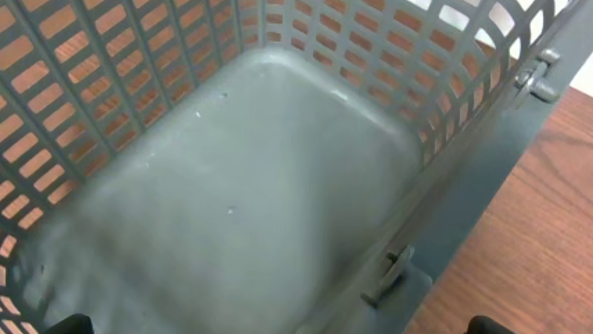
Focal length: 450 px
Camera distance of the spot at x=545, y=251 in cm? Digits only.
44.5
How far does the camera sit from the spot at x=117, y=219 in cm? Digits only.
41.2
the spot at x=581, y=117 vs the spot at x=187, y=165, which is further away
spot at x=581, y=117
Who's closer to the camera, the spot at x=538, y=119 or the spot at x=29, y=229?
spot at x=538, y=119
